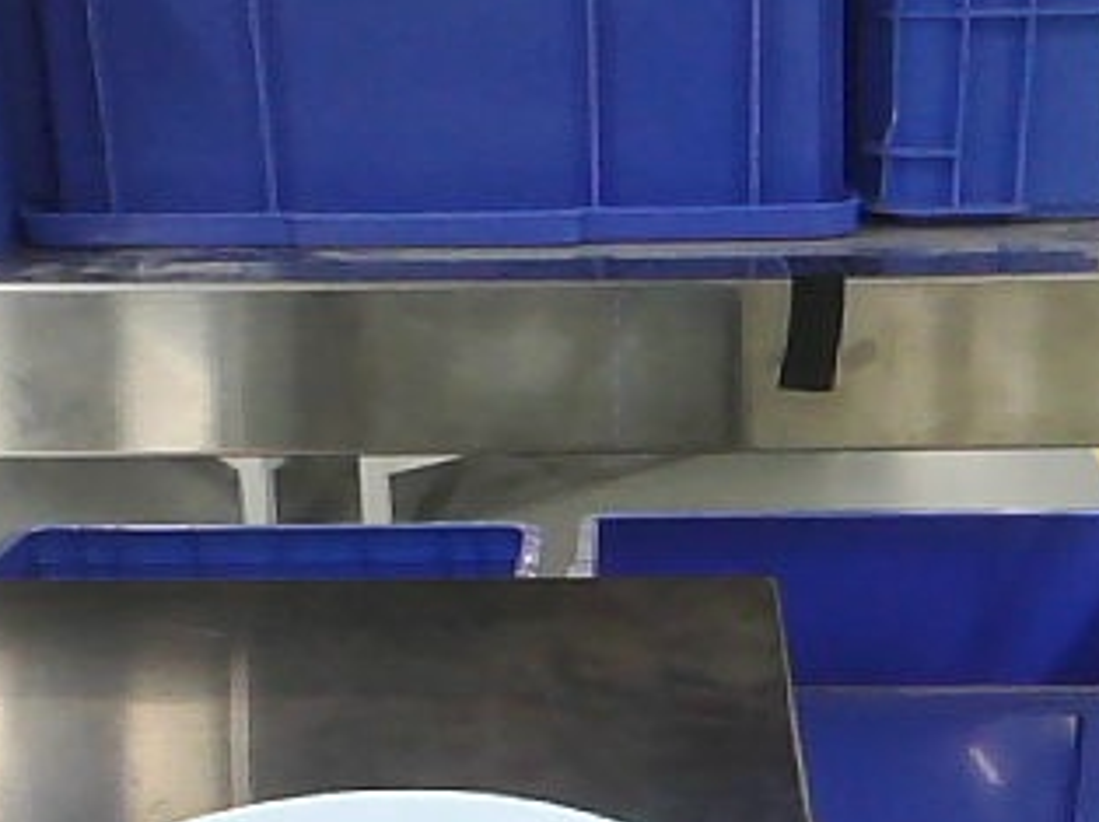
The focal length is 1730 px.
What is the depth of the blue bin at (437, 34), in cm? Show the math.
Real size: about 33.0 cm
Edges: (47, 34), (841, 34)
Size in pixels = 841 - 47 = 794 px
Distance from the camera = focal length * real size / size in pixels = 1730 * 33.0 / 794 = 71.9 cm
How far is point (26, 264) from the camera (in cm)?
65.9
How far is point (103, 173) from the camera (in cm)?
74.1
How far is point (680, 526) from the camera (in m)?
1.375
